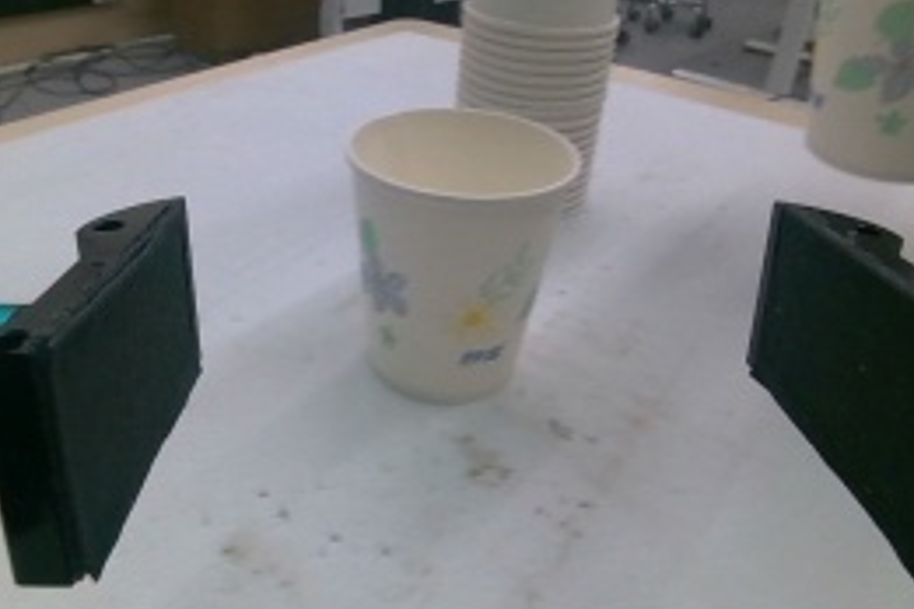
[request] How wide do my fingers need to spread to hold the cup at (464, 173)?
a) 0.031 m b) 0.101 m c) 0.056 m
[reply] c
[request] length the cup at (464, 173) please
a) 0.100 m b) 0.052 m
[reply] a
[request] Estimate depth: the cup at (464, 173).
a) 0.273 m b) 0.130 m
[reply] a
